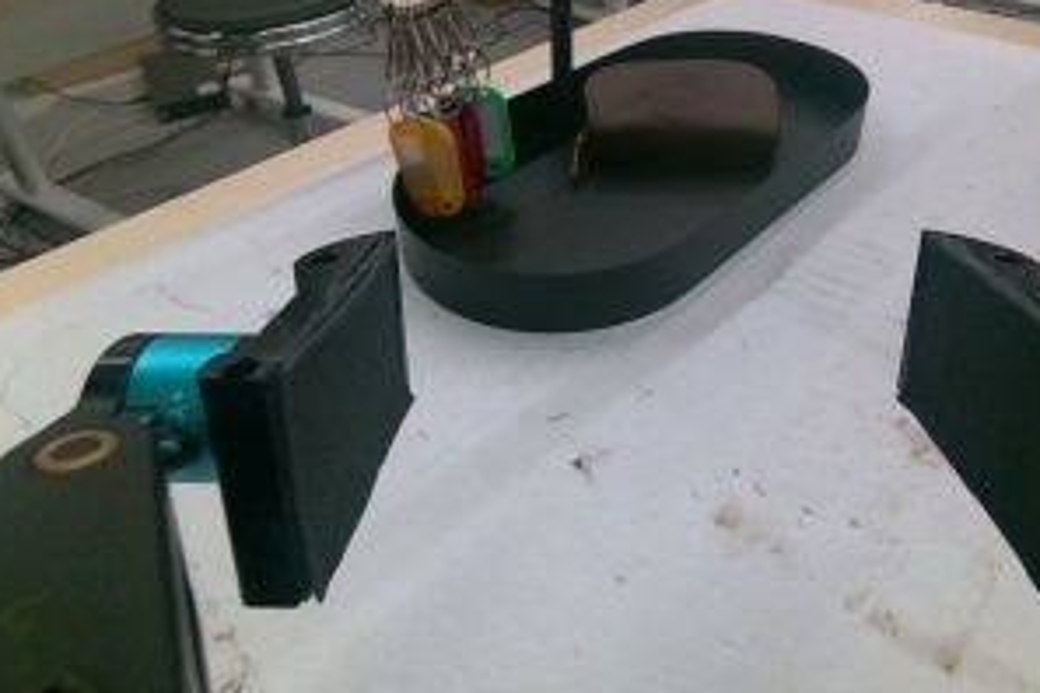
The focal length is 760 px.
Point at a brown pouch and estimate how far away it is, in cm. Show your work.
Position in the image: (684, 113)
Opposite edges: (591, 119), (780, 112)
Apparent size = sqrt((780 - 591)^2 + (119 - 112)^2) = 189 px
Physical size ≈ 10.2 cm
Distance = focal length * physical size / apparent size = 760 * 10.2 / 189 = 41.0 cm
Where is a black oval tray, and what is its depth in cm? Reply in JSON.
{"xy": [544, 246], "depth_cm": 35.6}
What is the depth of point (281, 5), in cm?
104.7
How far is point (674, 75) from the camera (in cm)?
44.3
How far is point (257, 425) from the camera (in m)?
0.07
